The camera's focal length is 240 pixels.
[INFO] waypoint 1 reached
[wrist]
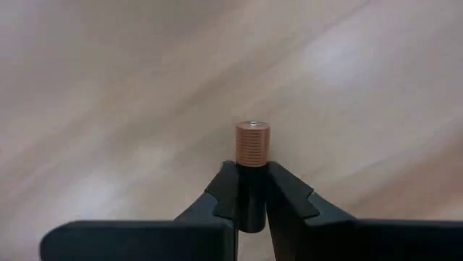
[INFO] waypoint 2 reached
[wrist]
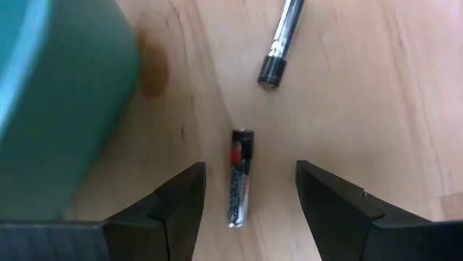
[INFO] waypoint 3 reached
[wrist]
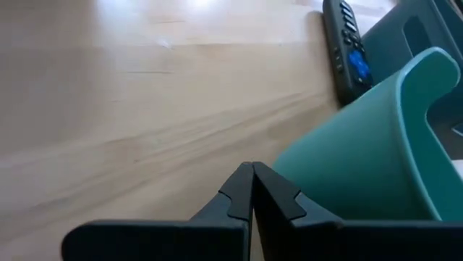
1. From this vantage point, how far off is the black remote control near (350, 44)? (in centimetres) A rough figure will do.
23
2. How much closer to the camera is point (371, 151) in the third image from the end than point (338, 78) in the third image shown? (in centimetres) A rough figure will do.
9
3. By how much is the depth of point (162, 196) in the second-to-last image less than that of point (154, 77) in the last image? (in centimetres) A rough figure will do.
6
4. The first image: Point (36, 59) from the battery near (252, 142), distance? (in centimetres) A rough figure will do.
11
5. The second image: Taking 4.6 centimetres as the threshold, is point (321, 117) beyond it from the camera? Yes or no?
yes
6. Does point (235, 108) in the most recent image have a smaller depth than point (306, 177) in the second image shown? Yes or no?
no
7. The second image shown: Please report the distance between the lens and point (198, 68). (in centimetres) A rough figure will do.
11
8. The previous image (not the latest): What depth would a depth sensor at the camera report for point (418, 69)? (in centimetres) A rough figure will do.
10
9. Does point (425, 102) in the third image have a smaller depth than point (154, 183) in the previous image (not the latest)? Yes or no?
no
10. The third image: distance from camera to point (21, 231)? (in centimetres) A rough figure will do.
8
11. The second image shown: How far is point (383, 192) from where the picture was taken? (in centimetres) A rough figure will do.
11
